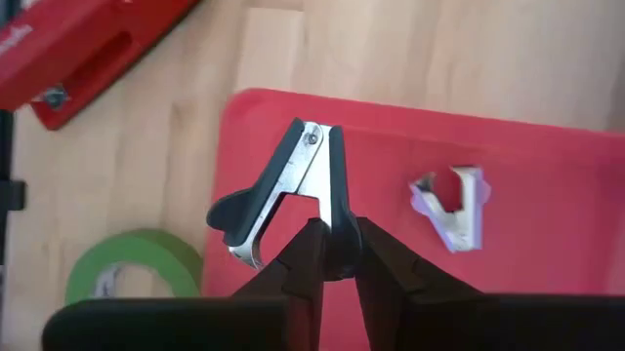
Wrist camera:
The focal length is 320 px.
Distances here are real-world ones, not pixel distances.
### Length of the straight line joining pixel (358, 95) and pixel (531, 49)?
Just about 113 millimetres.

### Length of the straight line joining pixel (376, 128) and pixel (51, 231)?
Just about 289 millimetres.

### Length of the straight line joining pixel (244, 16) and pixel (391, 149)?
Just about 145 millimetres.

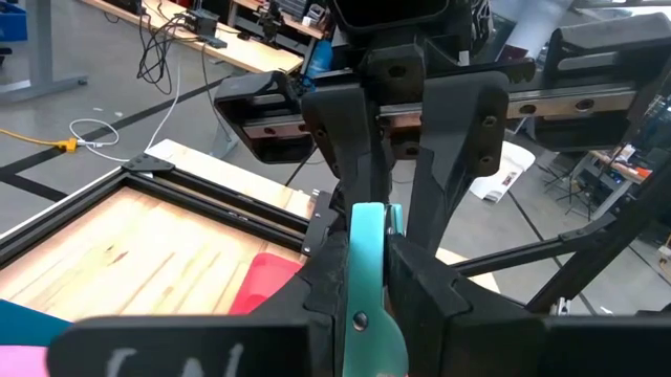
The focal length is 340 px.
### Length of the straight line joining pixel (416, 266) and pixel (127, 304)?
Just about 416 millimetres.

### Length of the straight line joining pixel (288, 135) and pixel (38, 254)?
Just about 401 millimetres.

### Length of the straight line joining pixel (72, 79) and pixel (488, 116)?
Just about 3124 millimetres.

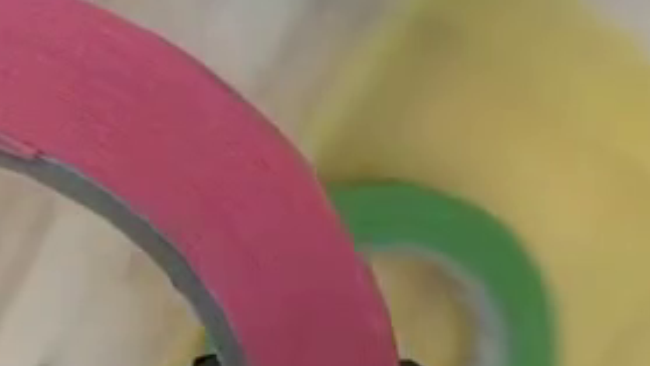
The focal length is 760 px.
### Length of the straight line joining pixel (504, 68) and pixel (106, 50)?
Just about 210 millimetres.

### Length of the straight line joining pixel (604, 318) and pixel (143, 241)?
Just about 243 millimetres.

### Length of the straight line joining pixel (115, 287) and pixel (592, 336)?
Just about 180 millimetres.

